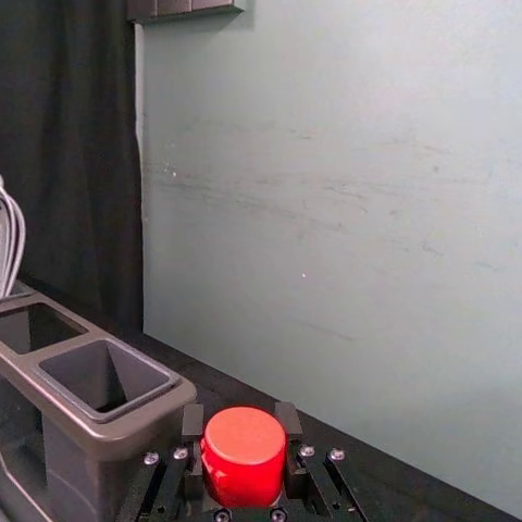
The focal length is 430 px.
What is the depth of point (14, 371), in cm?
22.1
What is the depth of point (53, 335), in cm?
27.3
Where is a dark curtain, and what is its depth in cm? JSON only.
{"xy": [4, 98], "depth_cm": 80.3}
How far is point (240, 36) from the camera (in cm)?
74.4
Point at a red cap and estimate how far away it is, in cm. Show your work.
Position in the image: (245, 444)
Edge pixels: (201, 456), (285, 456)
Span in pixels = 285 - 201 = 84 px
Real span ~ 2.6 cm
Distance from the camera = focal length * real span / span in pixels = 430 * 2.6 / 84 = 13.3 cm
